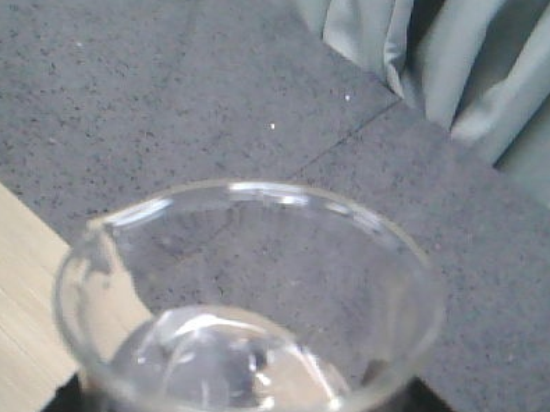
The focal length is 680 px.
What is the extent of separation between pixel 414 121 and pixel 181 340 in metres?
0.403

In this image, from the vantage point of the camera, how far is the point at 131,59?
0.444m

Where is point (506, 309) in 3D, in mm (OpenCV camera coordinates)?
(137, 62, 410)

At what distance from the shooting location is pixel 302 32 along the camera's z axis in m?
0.561

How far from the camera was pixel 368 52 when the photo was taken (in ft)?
1.793

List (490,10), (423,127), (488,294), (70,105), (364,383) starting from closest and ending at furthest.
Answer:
(364,383), (70,105), (488,294), (490,10), (423,127)

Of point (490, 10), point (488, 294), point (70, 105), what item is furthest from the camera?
point (490, 10)

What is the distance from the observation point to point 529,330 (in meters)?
0.404

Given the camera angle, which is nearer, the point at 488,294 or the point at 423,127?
the point at 488,294

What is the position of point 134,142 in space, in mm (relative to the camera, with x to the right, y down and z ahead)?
(-80, -36, 387)

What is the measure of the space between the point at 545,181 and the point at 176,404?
19.43 inches

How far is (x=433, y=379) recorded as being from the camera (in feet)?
1.139

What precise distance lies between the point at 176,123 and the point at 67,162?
8.2 centimetres

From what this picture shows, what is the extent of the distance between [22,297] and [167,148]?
0.151m

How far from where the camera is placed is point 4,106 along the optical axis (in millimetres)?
367

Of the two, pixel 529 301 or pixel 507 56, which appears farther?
pixel 507 56

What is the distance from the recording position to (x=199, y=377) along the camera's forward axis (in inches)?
5.84

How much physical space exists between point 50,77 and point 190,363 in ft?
0.966

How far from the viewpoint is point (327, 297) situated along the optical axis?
181mm

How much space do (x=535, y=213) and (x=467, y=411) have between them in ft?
0.677

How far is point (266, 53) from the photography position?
20.27 inches

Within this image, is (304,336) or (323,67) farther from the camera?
(323,67)

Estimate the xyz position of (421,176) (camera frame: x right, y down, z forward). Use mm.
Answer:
(101, -21, 479)
